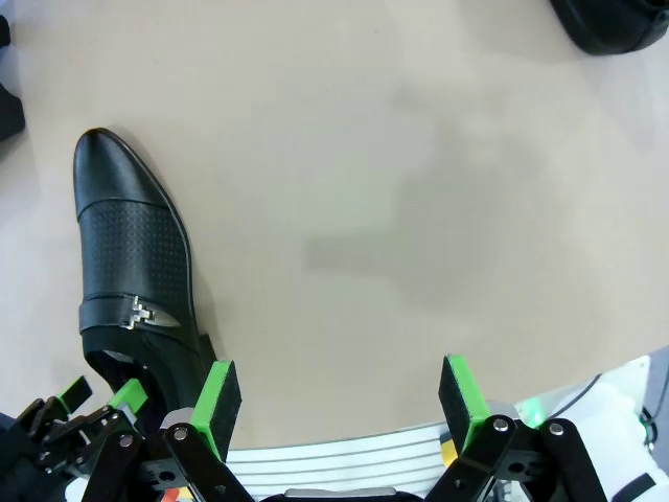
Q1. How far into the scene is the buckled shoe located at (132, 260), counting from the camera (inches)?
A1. It's about 9.9in away.

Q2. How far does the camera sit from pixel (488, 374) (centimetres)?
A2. About 30.8cm.

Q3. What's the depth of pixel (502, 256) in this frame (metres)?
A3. It's 0.276m away.

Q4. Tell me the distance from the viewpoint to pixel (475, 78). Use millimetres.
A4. About 241mm.

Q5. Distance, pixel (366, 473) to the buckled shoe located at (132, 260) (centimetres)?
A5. Straight line: 48.7cm.

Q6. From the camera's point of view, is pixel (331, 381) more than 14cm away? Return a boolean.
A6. true

